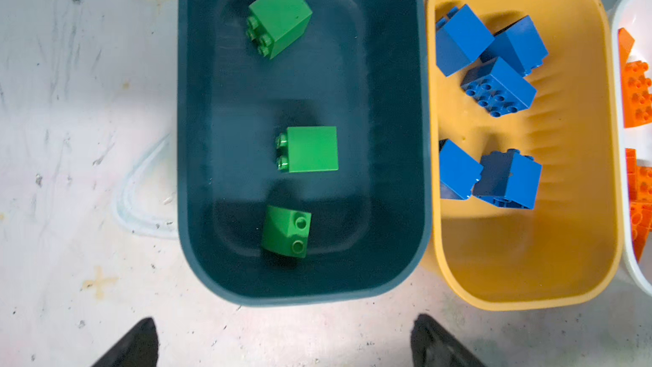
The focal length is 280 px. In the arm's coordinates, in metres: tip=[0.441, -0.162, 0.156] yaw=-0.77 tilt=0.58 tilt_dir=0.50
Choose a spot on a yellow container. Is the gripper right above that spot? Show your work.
Yellow container: pixel (515, 259)
Where the gripper would land: (248, 244)
Offset right in the image ≈ 0.248 m
Offset up in the image ≈ -0.021 m
Image right, in the arm's axes = (cos(yaw), sin(yaw)) = (cos(-0.77), sin(-0.77)) = (0.718, -0.696)
Image up, in the arm's axes = (-sin(yaw), cos(yaw)) = (0.696, 0.718)
Move = offset right × image right + offset up × image up = 0.248 × (0.718, -0.696) + (-0.021) × (0.696, 0.718) = (0.163, -0.188) m
Goal = tip + move = (0.441, -0.162) + (0.163, -0.188) = (0.604, -0.350) m
Length of the move = √(0.163² + (-0.188)²) = 0.249 m
Lined up (within 0.02 m)? 0.249 ≥ 0.02, so no
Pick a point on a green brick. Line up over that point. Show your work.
Green brick: pixel (278, 19)
Where the gripper would land: (248, 244)
Offset right in the image ≈ 0.019 m
Offset up in the image ≈ 0.161 m
Image right, in the arm's axes = (cos(yaw), sin(yaw)) = (cos(-0.77), sin(-0.77)) = (0.718, -0.696)
Image up, in the arm's axes = (-sin(yaw), cos(yaw)) = (0.696, 0.718)
Move = offset right × image right + offset up × image up = 0.019 × (0.718, -0.696) + 0.161 × (0.696, 0.718) = (0.126, 0.102) m
Goal = tip + move = (0.441, -0.162) + (0.126, 0.102) = (0.567, -0.060) m
Length of the move = √(0.126² + 0.102²) = 0.162 m
Lined up already (within 0.02 m)? 0.162 ≥ 0.02, so no
